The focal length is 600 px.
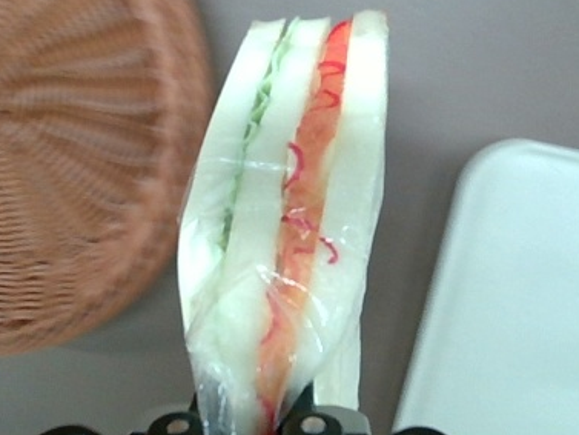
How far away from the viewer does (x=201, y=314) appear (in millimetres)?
133

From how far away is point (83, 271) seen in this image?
13.93 inches

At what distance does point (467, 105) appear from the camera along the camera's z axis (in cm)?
33.4

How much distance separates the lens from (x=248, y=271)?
5.37 inches

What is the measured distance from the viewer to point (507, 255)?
35.5 cm

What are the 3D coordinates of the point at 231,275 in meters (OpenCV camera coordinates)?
(-0.013, 0.013, 0.136)

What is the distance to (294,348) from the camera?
12.9cm

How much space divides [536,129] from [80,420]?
35.4 cm

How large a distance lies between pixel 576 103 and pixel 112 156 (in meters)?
0.27

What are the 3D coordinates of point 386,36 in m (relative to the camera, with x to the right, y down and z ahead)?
(0.029, -0.055, 0.176)

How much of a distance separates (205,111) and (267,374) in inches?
7.64

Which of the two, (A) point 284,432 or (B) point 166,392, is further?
(B) point 166,392

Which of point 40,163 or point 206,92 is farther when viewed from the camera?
point 40,163

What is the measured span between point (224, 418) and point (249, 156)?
0.213 feet

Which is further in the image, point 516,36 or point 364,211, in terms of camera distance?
point 516,36

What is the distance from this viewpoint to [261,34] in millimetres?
187

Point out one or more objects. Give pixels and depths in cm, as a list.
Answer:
- sandwich [281,249]: 13.9 cm

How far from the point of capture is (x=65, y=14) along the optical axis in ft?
1.09
